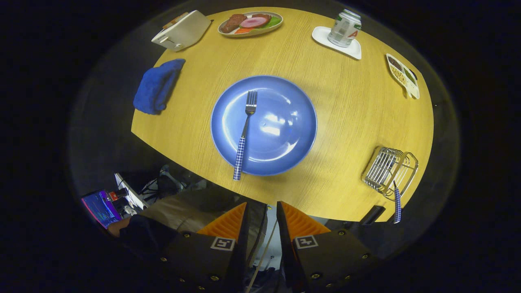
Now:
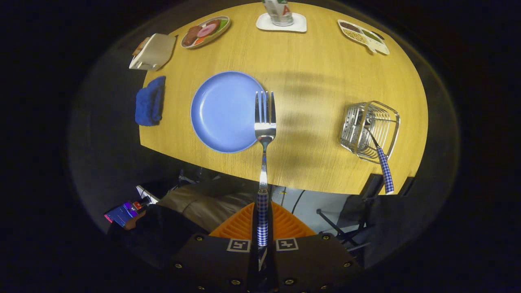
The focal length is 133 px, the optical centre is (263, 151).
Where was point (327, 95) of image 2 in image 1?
[364, 131]
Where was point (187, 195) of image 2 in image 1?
[180, 209]
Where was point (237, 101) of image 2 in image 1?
[275, 114]
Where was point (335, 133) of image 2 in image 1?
[361, 168]
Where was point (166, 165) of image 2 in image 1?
[151, 157]
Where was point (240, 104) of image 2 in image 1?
[278, 119]
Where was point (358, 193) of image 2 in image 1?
[359, 220]
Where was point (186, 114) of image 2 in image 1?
[201, 111]
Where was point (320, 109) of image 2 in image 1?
[356, 144]
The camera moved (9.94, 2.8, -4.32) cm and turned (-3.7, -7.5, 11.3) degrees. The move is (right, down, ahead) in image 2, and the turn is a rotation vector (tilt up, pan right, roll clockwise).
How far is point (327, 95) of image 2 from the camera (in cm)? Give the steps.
Match in image 1: (364, 131)
Lens distortion: too large to triangulate
Depth: about 23.9 cm
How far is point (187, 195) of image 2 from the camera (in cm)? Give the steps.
Match in image 1: (180, 209)
Lens distortion: too large to triangulate
Depth: about 32.4 cm
